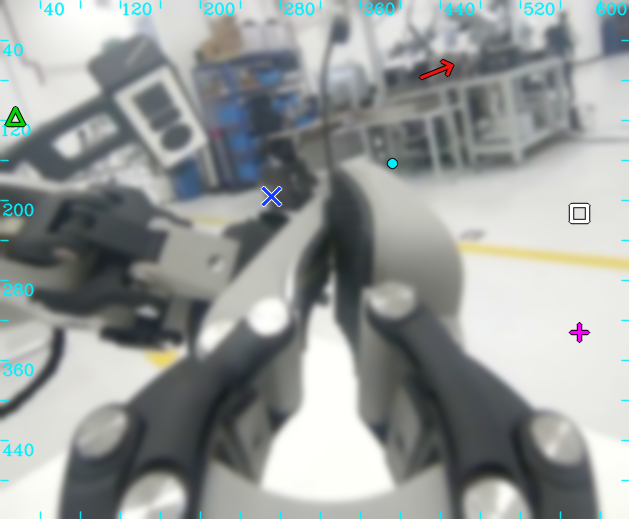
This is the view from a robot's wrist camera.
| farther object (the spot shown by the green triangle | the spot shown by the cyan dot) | The spot shown by the green triangle. |
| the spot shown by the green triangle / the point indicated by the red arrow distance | 642 cm. |
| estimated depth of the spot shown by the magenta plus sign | 164 cm. |
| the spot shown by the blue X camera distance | 444 cm. |
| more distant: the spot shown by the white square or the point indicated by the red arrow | The point indicated by the red arrow. |
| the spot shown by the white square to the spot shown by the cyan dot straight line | 225 cm. |
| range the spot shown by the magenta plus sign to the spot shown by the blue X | 324 cm. |
